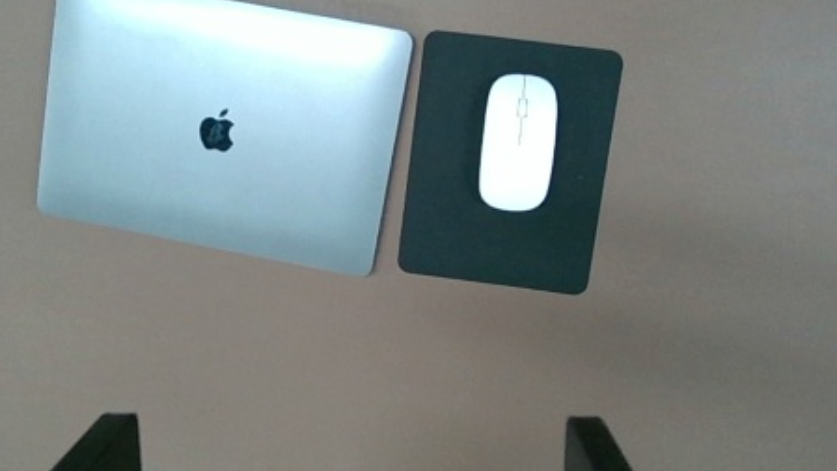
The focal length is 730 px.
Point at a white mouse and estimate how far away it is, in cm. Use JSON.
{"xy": [522, 99], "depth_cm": 58.4}
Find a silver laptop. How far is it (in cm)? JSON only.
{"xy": [228, 125], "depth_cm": 61.4}
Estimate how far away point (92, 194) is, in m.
0.637
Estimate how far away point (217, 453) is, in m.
0.668
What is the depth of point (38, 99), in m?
0.631
